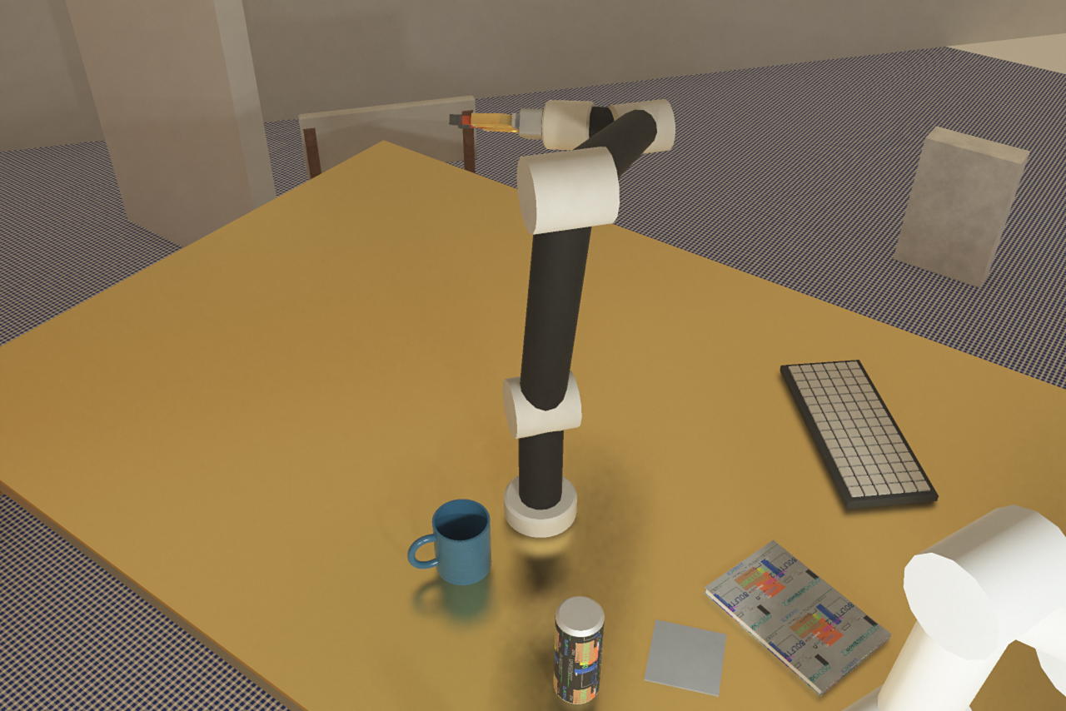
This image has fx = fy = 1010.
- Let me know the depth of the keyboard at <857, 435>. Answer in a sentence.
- It's 4.9 feet away.
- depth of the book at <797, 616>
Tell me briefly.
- 4.1 feet from the camera.
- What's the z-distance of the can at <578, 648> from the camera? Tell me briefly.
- Close to 3.6 feet.
